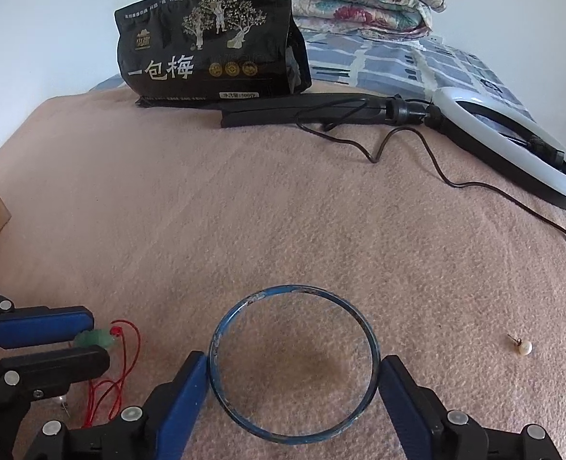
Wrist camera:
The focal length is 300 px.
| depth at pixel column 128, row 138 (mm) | 283 |
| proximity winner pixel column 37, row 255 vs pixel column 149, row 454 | pixel column 149, row 454 |
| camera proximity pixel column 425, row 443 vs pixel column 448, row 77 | pixel column 425, row 443 |
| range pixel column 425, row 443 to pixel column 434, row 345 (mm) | 78 |
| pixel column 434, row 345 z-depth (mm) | 125 |
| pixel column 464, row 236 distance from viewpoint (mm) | 177 |
